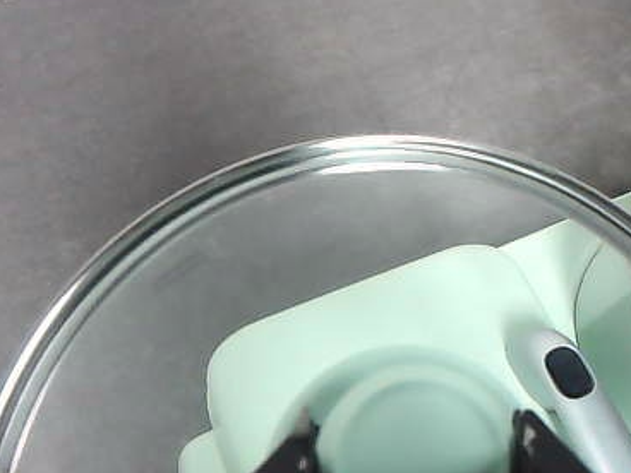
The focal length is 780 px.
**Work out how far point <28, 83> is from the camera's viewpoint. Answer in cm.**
Estimated at 53.7 cm.

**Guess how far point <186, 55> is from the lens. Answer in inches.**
Its depth is about 21.5 in.

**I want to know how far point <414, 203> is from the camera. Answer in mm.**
Somewhere near 494 mm.

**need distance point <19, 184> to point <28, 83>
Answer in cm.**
Close to 7.5 cm.

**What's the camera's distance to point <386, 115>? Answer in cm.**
52.2 cm, roughly.

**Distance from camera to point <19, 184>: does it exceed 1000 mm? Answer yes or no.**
No

